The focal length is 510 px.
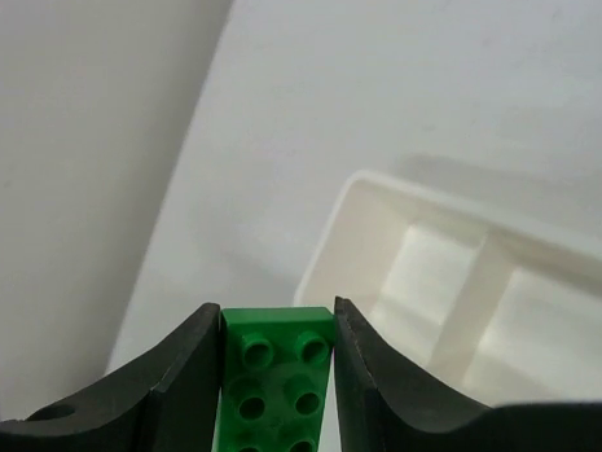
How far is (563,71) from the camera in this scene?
0.291 metres

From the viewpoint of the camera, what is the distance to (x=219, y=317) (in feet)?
0.434

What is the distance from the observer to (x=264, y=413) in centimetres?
13.9

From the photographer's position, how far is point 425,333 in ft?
0.995

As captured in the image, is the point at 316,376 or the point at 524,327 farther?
the point at 524,327

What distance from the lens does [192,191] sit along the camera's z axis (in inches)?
23.82

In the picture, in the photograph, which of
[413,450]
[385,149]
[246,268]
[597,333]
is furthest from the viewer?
[246,268]

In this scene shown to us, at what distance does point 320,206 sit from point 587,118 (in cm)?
20.3

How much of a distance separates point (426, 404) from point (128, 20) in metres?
0.701

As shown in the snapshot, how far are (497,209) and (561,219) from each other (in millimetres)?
35

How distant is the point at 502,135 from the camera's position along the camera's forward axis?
0.308m

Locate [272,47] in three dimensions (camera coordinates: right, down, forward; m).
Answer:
(-0.031, -0.191, 0.556)

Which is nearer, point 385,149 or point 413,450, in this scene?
point 413,450

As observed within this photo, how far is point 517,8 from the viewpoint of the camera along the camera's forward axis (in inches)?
12.90

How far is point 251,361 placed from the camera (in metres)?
0.136

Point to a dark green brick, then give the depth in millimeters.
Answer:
(268,411), 140 millimeters

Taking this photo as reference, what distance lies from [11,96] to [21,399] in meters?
0.392

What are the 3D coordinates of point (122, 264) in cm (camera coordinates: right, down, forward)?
(-25.2, 5.5, 71.6)
